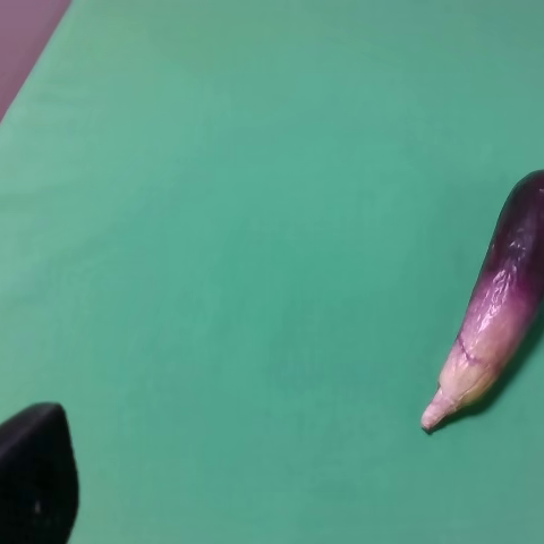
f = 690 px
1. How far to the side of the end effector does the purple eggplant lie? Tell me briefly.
Should be 9.1 centimetres right.
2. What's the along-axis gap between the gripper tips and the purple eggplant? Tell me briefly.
Around 22.3 centimetres to go.
